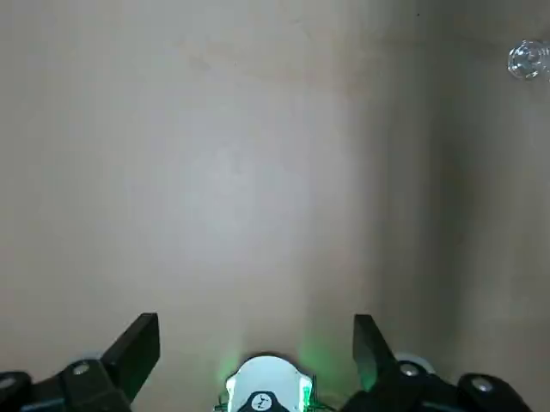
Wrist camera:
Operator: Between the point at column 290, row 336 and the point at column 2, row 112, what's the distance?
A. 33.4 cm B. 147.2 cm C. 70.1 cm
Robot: C
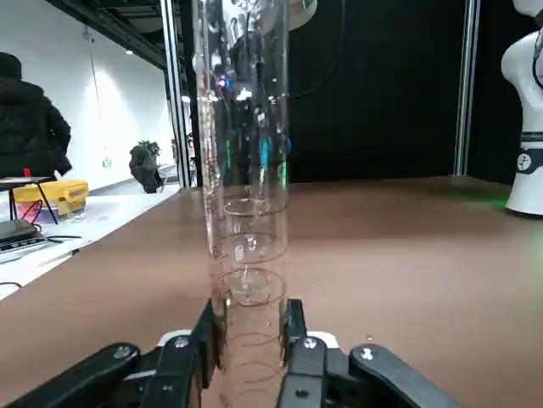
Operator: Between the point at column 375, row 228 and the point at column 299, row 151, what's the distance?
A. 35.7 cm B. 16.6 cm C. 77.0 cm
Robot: C
